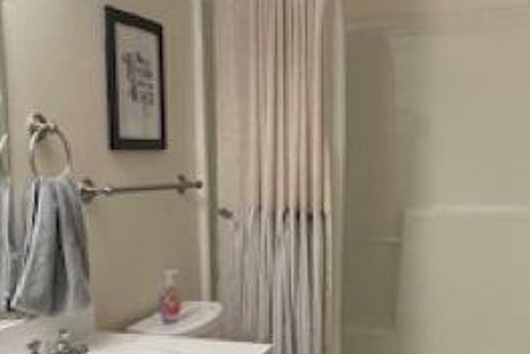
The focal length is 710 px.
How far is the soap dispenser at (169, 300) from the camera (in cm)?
225.8
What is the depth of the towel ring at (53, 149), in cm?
176.1
